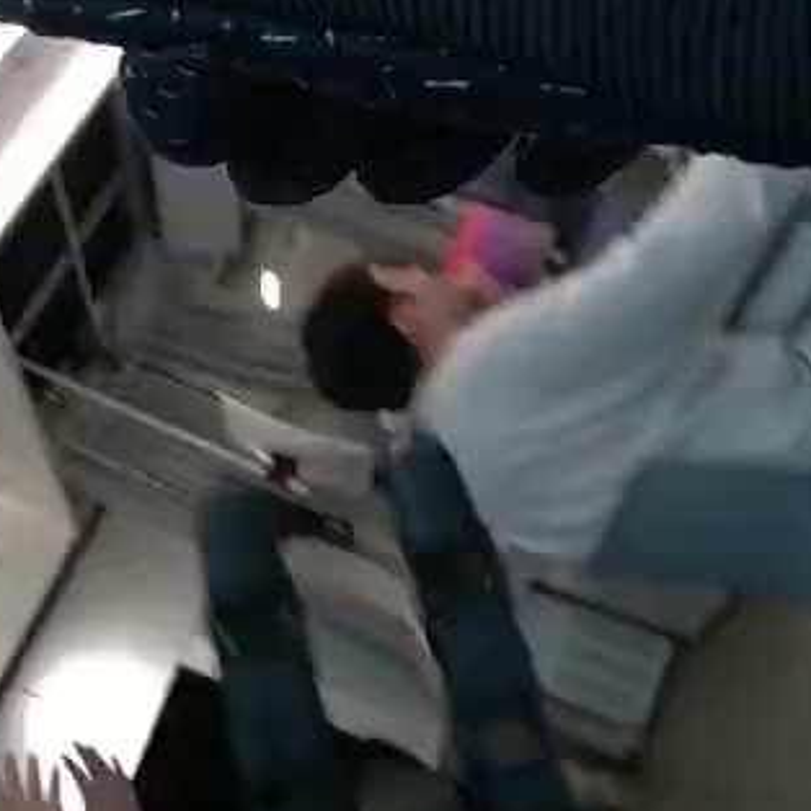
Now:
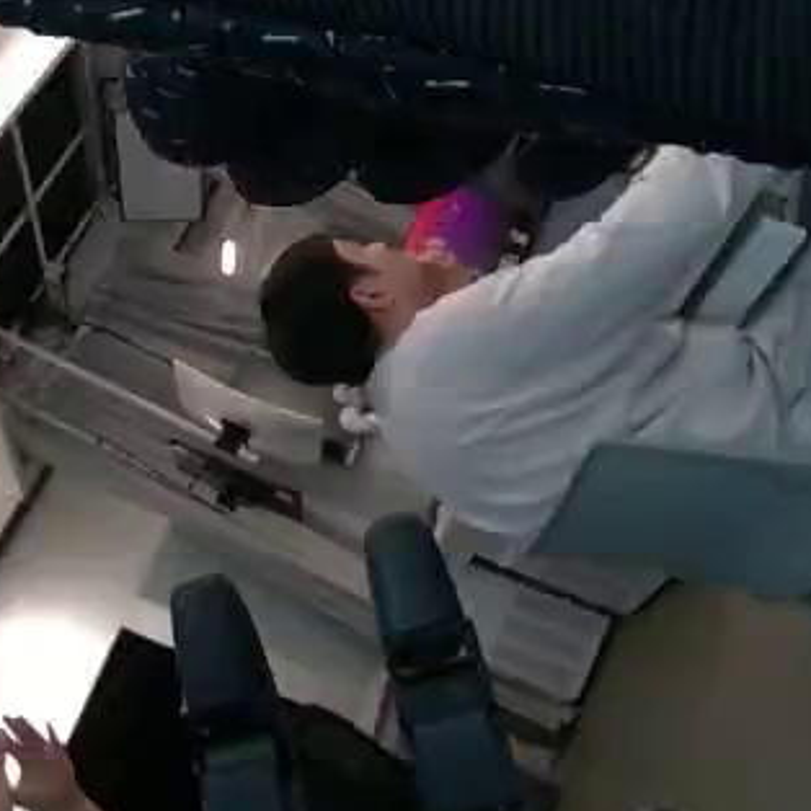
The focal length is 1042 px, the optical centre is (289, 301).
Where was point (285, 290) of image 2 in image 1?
[324, 318]
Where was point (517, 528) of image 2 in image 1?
[571, 548]
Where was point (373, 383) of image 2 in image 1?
[415, 406]
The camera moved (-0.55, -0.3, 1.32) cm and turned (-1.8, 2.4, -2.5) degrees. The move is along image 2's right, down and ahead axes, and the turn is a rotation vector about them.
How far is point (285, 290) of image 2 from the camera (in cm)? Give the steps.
In image 1: (324, 318)
Lens distortion: small
With the camera's turn undone = (324, 318) rotated by (1.8, -2.4, 2.5) degrees = (280, 286)
Parallax in x = 280 - 285 = -5 px, too small to triangulate
Depth ≈ 146.3 cm
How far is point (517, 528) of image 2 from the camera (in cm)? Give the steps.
In image 1: (571, 548)
Lens distortion: small
With the camera's turn undone = (571, 548) rotated by (1.8, -2.4, 2.5) degrees = (513, 522)
Parallax in y = 522 - 528 = -6 px, too small to triangulate
Depth ≈ 133.4 cm
